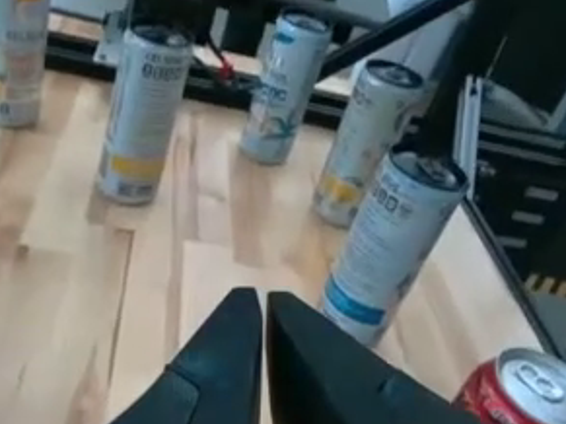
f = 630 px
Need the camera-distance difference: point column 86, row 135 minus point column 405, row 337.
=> Close to 10.2 cm.
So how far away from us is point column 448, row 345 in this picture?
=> It's roughly 53.7 cm from the lens.
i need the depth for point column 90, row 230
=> 51.4 cm, roughly.
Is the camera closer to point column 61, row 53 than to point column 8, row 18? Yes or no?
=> no
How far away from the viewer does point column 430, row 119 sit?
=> It's about 82.5 cm away.
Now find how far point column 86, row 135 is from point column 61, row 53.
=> Estimated: 16.2 cm.
